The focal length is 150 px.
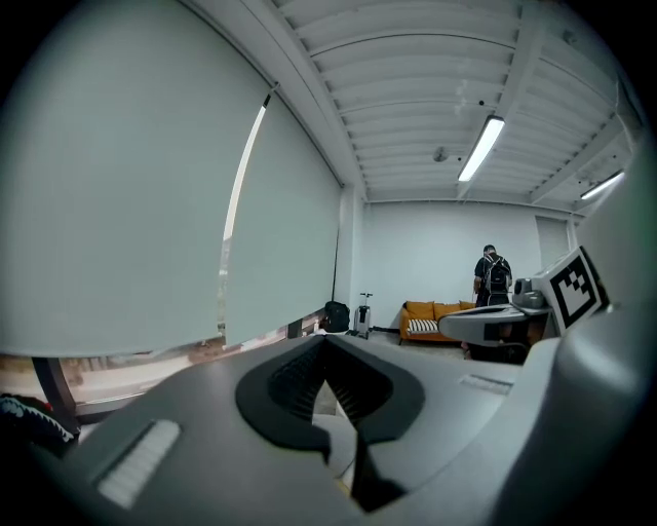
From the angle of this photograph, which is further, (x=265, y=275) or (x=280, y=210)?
(x=280, y=210)

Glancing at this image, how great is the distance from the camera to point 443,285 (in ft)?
8.692

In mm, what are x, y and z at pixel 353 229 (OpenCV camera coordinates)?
(468, -474, 2374)

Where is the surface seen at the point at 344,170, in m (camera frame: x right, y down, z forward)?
(0.309, -1.344, 2.116)

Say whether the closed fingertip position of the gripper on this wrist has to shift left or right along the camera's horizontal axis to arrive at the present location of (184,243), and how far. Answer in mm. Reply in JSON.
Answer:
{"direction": "left", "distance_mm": 597}

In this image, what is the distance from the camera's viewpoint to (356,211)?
2.554m

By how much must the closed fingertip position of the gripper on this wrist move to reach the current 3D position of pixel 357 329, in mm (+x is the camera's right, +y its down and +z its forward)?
(607, 1208, 2518)

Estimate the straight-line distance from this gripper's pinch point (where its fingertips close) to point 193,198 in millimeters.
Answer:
795

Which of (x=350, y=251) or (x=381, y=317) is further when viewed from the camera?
(x=381, y=317)

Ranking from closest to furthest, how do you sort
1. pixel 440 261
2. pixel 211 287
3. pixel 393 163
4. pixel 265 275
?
pixel 211 287
pixel 265 275
pixel 393 163
pixel 440 261

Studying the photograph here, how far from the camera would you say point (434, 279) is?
2729mm

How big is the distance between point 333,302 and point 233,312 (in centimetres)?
151.0

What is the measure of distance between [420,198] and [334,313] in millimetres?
2901

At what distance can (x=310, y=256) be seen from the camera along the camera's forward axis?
157.9 centimetres

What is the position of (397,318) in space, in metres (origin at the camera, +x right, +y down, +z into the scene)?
(1.524, 1.223, 2.895)

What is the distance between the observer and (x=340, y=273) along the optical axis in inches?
92.44

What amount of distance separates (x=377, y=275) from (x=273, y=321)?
2.559 meters

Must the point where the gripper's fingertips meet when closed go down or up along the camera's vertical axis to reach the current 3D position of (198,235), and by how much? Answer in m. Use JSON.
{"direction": "up", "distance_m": 0.161}

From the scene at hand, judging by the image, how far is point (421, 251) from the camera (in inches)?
113.59

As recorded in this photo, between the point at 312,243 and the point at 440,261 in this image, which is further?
the point at 440,261

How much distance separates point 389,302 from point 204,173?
3.354m

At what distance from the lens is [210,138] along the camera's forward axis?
55.0 cm

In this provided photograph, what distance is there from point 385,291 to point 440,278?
3.874 feet

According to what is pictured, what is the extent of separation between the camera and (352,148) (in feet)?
6.245

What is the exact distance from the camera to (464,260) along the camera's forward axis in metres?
2.540

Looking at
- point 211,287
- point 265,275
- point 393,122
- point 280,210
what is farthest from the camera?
point 393,122

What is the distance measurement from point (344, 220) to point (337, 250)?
0.494 metres
